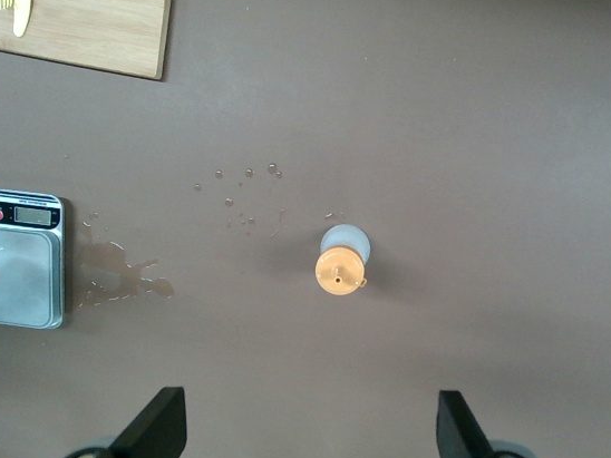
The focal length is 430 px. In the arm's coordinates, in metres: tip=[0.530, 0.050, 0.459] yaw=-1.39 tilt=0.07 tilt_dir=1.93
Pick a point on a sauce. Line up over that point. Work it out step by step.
Sauce: at (342, 263)
Going straight down, the gripper lands at: (350, 264)
Error right in the image ≈ -0.008 m
Error up in the image ≈ 0.000 m
Image right, in the arm's axes = (cos(yaw), sin(yaw)) = (cos(-1.39), sin(-1.39)) = (0.180, -0.984)
Image up, in the arm's axes = (-sin(yaw), cos(yaw)) = (0.984, 0.180)
Move = error right × image right + error up × image up = -0.008 × (0.180, -0.984) + 0.000 × (0.984, 0.180) = (-0.001, 0.008) m
Target = tip + move = (0.530, 0.050) + (-0.001, 0.008) = (0.529, 0.058) m
Distance to move = √((-0.001)² + 0.008²) = 0.008 m
Lined up before moving (within 0.02 m)? 0.008 < 0.02, so yes
